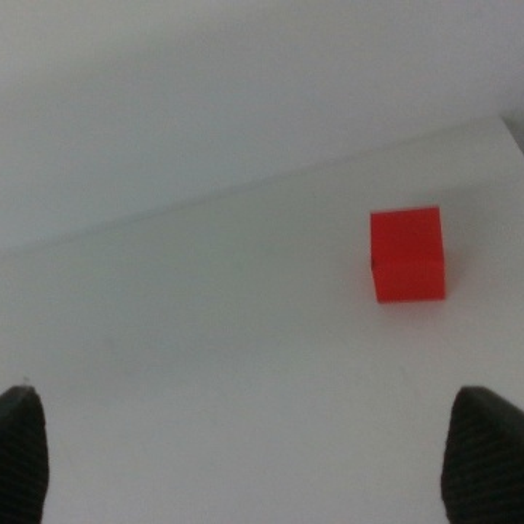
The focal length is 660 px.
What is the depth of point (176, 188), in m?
0.63
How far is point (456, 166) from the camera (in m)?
0.58
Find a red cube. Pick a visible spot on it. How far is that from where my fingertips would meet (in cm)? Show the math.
Where the fingertips would meet: pixel (246, 436), depth ~ 11.9 cm
Red cube: pixel (408, 264), depth ~ 47.3 cm
Forward = object depth - fingertip depth = 47.3 - 11.9 = 35.4 cm
Right of the fingertips ~ 13.6 cm
Down from the fingertips ~ -2.9 cm
Total distance = sqrt(forward**2 + right**2 + down**2) = sqrt(35.4**2 + 13.6**2 + (-2.9)**2) = 38.0 cm
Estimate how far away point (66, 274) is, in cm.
61.9
